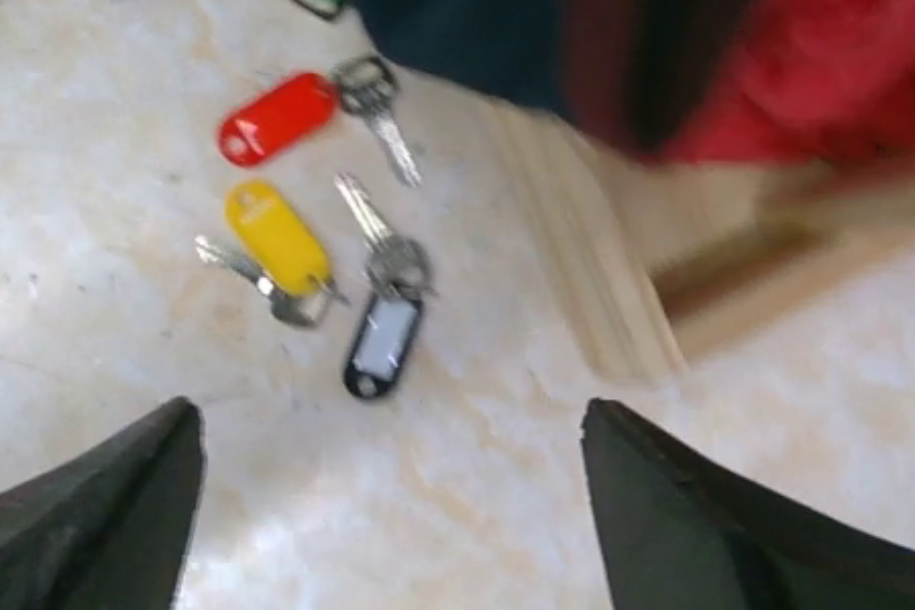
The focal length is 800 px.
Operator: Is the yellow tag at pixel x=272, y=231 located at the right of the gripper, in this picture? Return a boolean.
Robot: false
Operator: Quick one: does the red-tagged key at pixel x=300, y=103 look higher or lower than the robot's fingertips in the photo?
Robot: higher
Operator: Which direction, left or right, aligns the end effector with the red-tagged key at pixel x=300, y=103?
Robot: left
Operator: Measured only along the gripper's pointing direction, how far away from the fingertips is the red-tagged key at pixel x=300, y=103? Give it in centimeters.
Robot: 17.3 centimeters
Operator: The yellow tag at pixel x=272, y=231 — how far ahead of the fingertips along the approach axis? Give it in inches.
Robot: 5.3 inches
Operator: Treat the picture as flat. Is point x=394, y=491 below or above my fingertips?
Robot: below
